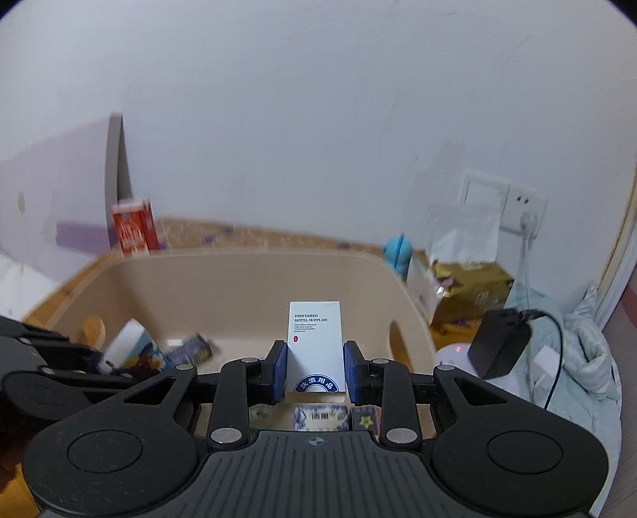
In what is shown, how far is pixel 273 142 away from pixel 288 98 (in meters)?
0.091

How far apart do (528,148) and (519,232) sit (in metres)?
0.159

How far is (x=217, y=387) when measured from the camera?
0.078 m

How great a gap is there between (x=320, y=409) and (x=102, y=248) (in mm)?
734

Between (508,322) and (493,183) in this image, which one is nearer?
(508,322)

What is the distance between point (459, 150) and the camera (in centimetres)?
43.1

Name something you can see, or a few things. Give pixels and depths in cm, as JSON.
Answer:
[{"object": "gold tissue box", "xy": [470, 295], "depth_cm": 35.4}, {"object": "wall socket", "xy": [526, 203], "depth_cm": 43.1}, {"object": "black charger", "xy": [500, 343], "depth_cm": 23.4}]

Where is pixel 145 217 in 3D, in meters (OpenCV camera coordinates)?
(-0.260, -0.094, 0.389)

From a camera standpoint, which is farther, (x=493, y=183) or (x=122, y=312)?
(x=493, y=183)

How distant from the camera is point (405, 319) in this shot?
0.231m

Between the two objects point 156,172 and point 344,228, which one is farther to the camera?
point 156,172

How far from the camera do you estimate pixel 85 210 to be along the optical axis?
2.044 feet

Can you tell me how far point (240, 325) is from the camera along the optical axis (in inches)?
12.69

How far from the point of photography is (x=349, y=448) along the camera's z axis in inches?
2.11

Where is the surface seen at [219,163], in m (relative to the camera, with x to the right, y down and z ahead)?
(-0.203, -0.242, 0.565)

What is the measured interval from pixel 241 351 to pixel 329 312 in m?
0.198

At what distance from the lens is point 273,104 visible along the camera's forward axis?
18.69 inches

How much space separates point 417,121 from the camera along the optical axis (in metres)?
0.427
